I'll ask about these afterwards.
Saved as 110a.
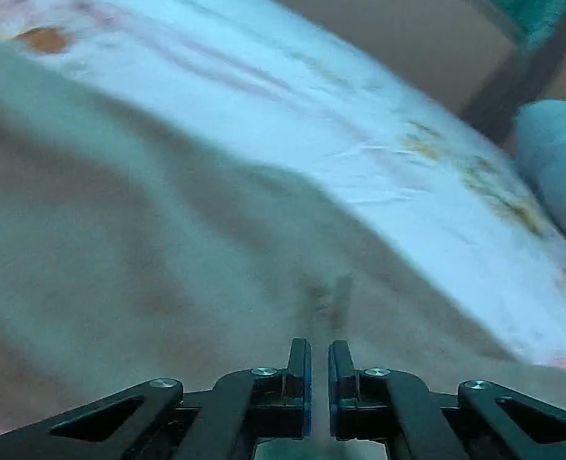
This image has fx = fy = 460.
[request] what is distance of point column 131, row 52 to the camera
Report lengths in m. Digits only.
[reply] 0.395
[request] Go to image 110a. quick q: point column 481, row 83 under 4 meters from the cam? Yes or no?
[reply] Yes
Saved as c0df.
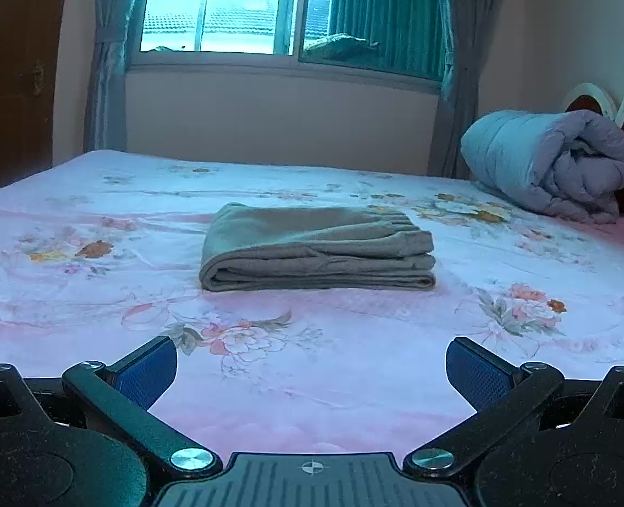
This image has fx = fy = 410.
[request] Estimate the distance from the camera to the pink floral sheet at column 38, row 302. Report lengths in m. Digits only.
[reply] 0.382
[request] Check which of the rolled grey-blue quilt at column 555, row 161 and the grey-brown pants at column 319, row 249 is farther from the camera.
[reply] rolled grey-blue quilt
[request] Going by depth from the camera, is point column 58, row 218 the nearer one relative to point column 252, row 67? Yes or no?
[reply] Yes
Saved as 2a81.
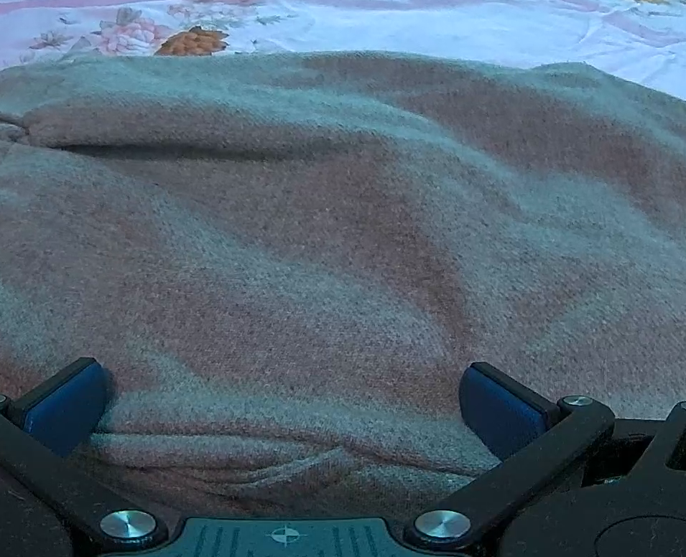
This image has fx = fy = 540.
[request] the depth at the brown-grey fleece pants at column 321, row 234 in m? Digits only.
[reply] 0.178
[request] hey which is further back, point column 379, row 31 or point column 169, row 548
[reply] point column 379, row 31
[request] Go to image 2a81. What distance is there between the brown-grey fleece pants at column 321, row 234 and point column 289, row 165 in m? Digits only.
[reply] 0.035
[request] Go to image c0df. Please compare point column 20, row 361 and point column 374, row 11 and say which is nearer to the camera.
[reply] point column 20, row 361
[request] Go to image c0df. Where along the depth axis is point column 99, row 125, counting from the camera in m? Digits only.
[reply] 1.689
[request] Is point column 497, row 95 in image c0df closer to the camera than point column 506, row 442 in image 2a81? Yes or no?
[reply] No
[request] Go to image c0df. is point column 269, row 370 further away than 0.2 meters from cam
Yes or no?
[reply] Yes
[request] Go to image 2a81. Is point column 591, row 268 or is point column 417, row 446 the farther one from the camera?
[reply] point column 591, row 268
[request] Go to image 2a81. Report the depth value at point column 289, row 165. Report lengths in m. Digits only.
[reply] 0.195
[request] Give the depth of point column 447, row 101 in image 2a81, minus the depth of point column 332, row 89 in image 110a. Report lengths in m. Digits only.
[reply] -0.428
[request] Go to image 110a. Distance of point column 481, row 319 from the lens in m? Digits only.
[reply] 0.366
